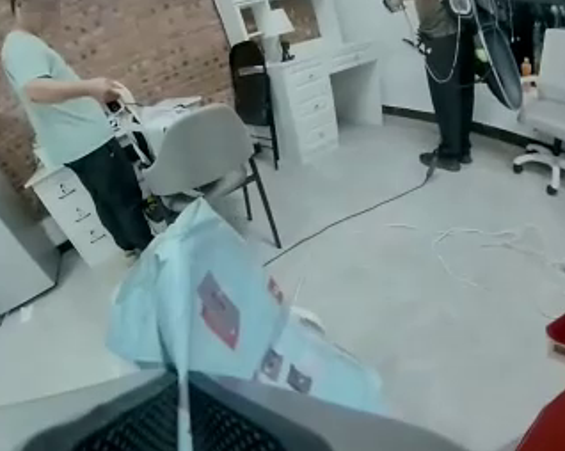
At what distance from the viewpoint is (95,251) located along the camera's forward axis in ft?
4.79

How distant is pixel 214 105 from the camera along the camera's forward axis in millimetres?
814

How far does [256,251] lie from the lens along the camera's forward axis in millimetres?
1391

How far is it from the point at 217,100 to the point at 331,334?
1974 millimetres

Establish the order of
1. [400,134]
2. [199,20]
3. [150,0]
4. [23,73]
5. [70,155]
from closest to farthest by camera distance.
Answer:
[23,73], [70,155], [150,0], [199,20], [400,134]

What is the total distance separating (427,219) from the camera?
1391 millimetres

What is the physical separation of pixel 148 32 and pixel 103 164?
4.350ft

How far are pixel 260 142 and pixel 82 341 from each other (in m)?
2.00

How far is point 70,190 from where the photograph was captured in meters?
1.23

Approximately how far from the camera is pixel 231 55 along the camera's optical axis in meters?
1.91

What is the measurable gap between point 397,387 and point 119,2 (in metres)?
2.62

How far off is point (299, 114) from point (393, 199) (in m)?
0.85

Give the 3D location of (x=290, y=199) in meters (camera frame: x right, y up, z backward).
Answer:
(0.052, 0.160, -1.723)

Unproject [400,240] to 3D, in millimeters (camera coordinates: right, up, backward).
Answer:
(557, -65, -1304)

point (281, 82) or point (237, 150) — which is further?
point (281, 82)

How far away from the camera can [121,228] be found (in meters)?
1.23

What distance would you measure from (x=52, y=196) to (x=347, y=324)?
5.446 feet

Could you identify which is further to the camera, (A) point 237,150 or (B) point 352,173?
(B) point 352,173

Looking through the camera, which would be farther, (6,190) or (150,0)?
(150,0)

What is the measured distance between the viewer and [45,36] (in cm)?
114.3

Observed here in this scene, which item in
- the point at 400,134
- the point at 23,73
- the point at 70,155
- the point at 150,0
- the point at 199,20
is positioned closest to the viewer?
the point at 23,73

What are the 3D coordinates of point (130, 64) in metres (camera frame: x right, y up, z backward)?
(-1.021, 1.234, -1.599)

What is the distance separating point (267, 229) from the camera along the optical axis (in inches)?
59.82
